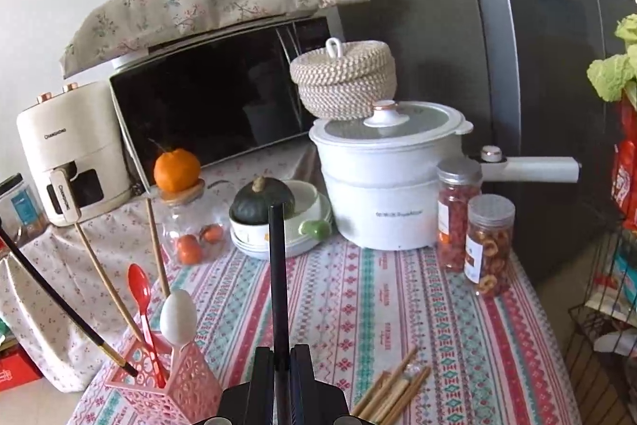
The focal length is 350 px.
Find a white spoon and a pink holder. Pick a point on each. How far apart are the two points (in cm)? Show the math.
White spoon: at (179, 316), depth ~ 30.4 cm
Pink holder: at (166, 390), depth ~ 27.6 cm
Gap in the image plane ~ 6.2 cm
Depth gap = 30.4 - 27.6 = 2.8 cm
Straight-line distance = sqrt(gap in the image plane**2 + depth gap**2) = sqrt(6.2**2 + 2.8**2) = 6.8 cm
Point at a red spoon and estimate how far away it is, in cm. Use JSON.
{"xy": [140, 290], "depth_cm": 34.5}
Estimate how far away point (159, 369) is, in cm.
34.1
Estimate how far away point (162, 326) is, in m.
0.30
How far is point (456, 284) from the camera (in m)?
0.44
